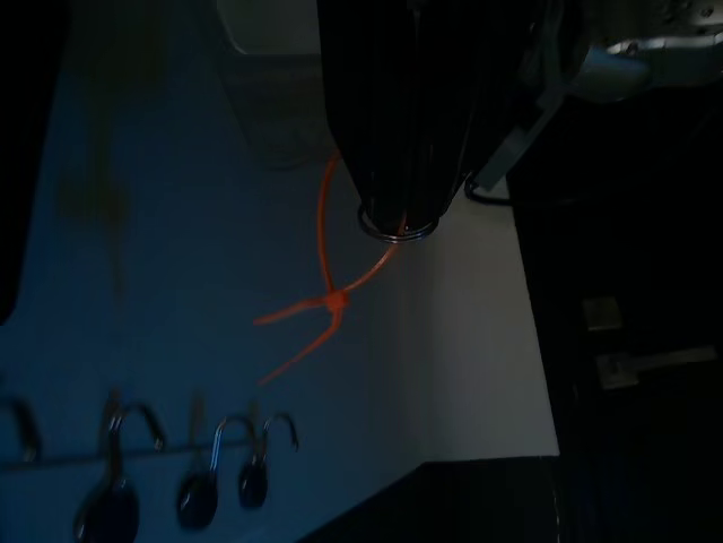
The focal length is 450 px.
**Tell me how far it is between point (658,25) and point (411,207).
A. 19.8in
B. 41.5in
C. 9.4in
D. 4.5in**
C. 9.4in

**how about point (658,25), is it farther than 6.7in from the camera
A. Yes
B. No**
A. Yes

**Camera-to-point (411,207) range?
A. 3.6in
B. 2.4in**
A. 3.6in

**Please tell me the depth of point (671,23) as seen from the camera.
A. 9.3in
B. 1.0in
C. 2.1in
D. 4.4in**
A. 9.3in

